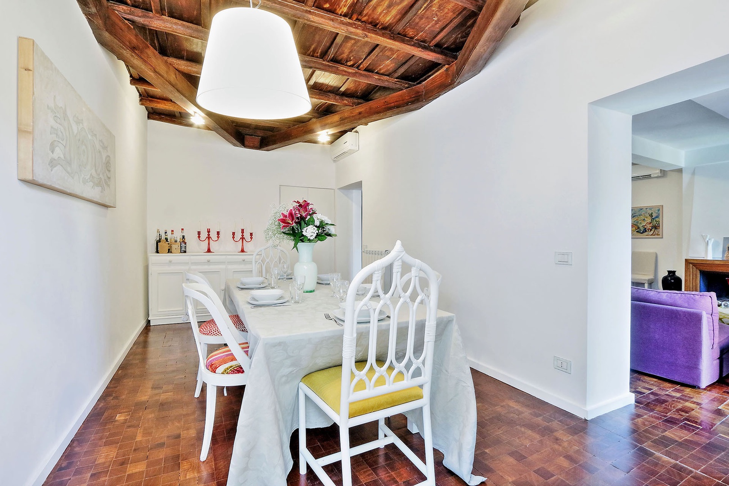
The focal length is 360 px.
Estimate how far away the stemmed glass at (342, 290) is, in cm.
224.0
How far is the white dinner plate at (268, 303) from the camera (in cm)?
216.2
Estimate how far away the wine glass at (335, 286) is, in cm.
233.8
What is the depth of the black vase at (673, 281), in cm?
465.6
